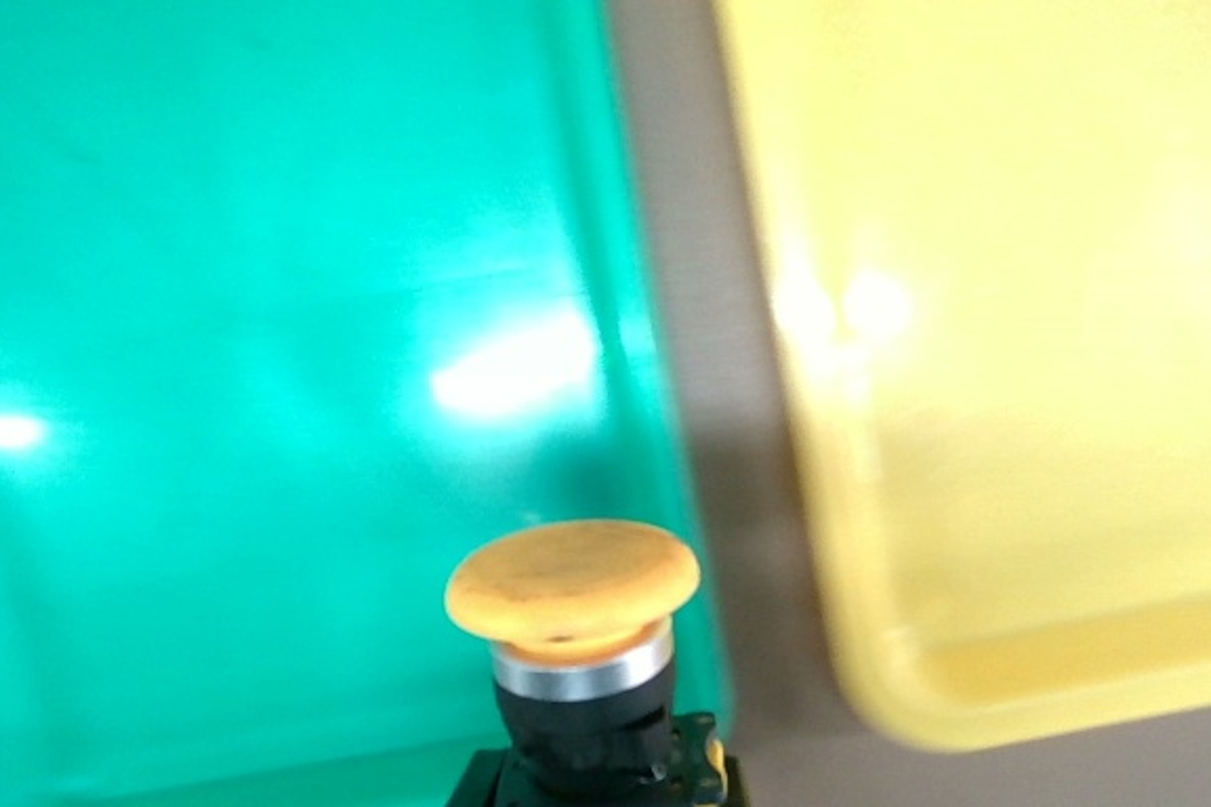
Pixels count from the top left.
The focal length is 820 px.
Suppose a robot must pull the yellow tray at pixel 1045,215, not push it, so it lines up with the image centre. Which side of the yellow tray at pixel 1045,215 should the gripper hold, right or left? left
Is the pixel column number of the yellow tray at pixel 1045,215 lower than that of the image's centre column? no
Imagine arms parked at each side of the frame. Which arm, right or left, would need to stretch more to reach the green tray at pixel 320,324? right
